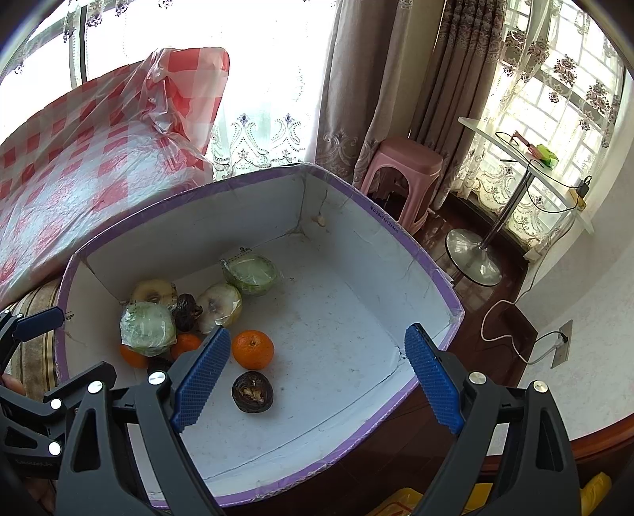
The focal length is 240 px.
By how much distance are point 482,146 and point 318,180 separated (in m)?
1.440

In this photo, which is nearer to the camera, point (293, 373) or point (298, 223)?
point (293, 373)

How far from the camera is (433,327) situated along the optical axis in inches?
8.10

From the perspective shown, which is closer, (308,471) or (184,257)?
(308,471)

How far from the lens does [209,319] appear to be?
0.226 meters

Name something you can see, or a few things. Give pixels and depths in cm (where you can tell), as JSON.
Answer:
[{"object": "pink stool", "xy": [407, 154], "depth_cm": 92.2}, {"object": "glass side table", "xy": [530, 170]}]

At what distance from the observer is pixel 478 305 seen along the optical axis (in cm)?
103.7

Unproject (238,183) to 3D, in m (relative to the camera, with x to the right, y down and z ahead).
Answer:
(-0.089, -0.088, 0.251)

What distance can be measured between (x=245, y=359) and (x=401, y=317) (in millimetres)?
169

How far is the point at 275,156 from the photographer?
1112 millimetres

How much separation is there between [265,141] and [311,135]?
220mm

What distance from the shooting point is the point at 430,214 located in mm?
1452

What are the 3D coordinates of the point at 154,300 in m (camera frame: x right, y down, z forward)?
(-0.185, 0.042, 0.227)

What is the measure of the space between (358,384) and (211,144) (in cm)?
110.4

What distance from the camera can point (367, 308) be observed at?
0.295 metres

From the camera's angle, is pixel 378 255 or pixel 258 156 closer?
pixel 378 255

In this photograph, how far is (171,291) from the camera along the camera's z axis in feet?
0.794

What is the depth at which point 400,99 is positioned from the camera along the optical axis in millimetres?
948
